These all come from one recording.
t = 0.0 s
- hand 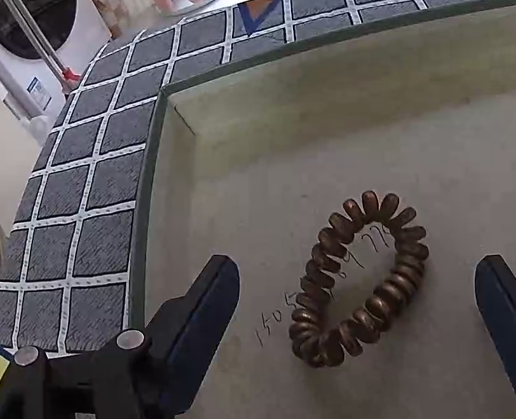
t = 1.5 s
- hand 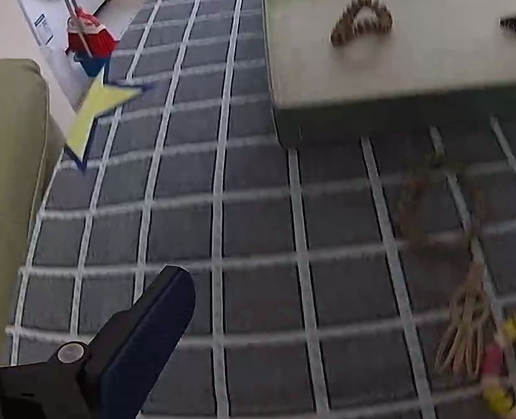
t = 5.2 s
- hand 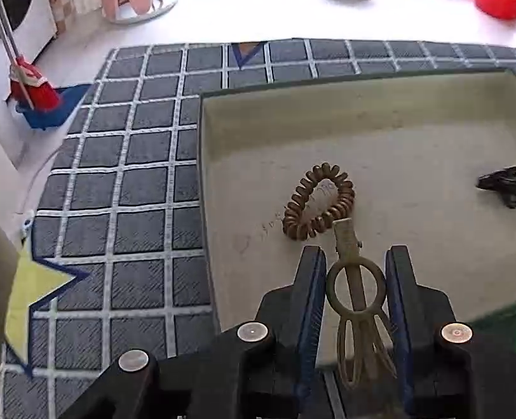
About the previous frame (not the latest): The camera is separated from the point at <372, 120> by 8.0in.
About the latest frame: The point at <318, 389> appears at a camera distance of 7.7in.
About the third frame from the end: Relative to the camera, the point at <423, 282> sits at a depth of 4.8in.
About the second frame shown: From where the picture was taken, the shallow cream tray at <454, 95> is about 7.4in away.
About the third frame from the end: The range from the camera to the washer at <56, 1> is 47.8in.
